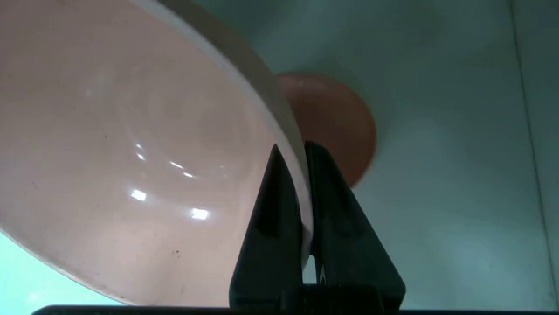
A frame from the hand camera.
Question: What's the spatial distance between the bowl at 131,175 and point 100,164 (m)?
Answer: 0.017 m

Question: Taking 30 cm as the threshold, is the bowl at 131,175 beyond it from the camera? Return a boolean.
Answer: false

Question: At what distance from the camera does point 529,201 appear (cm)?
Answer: 22.2 cm

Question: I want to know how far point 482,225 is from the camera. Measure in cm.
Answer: 21.8 cm

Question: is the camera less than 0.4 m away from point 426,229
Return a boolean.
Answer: true

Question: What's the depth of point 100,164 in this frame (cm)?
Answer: 15.8 cm

